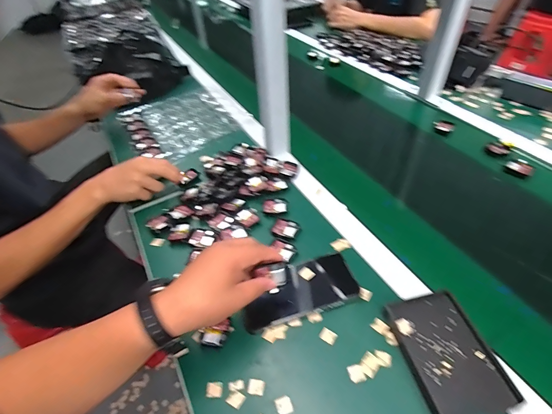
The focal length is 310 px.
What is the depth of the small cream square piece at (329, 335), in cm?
40.4
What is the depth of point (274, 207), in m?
0.561
